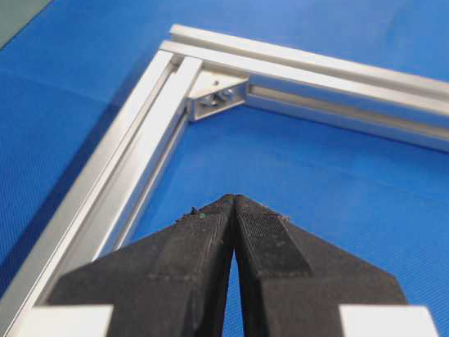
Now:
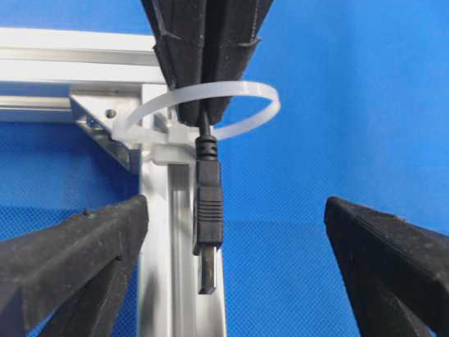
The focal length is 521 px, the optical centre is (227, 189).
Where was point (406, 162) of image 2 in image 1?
out of view
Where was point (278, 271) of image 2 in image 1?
out of view
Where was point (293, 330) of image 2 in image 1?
out of view
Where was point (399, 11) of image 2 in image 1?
out of view
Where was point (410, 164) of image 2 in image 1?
out of view
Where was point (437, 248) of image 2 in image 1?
on the gripper
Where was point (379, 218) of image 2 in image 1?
on the gripper
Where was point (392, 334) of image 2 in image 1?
on the gripper
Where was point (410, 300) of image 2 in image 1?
on the gripper
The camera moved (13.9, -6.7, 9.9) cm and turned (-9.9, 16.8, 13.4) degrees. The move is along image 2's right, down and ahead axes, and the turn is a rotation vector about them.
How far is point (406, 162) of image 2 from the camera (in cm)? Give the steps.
In image 1: out of view, so can't triangulate
Estimated depth ≈ 25.5 cm
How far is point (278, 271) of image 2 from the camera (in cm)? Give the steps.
In image 1: out of view, so can't triangulate
Estimated depth ≈ 21.5 cm
